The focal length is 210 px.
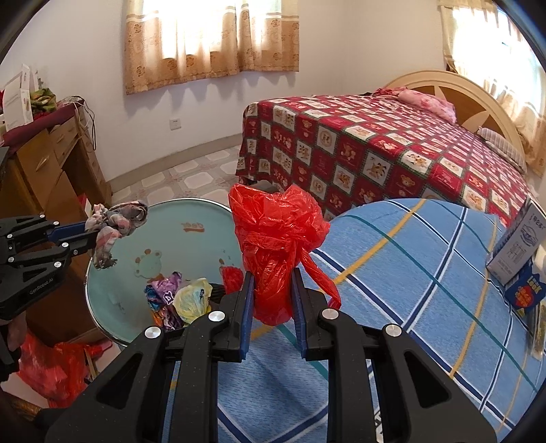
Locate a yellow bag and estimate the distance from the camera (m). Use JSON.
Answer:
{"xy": [192, 300], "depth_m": 0.296}

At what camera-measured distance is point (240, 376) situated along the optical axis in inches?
4.48

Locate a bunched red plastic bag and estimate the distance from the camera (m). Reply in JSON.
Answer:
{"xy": [276, 239], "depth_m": 0.117}

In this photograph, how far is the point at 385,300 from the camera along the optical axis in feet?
0.526

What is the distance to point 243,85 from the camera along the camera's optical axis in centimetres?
152.1

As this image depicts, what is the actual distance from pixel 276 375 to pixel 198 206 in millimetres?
239

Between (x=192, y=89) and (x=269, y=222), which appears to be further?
(x=192, y=89)

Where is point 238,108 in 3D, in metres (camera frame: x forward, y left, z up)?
(1.645, 0.286, 1.013)

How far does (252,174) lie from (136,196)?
2.956 feet

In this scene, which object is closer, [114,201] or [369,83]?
[114,201]

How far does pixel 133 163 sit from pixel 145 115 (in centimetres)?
39.2

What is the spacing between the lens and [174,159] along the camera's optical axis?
155.5cm

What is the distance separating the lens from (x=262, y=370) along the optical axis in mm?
117

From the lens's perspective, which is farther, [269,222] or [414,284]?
[414,284]

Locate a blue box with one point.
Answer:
(524, 293)

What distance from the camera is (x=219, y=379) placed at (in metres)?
0.112

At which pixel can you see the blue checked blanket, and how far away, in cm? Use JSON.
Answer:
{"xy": [410, 272], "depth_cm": 18.1}

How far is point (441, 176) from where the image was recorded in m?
0.382

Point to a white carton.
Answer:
(521, 245)

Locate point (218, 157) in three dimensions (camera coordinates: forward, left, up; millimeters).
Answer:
(1666, 434, 551)

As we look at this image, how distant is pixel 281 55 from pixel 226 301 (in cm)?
205.9

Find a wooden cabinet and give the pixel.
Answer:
[50, 170]

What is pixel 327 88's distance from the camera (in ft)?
6.793
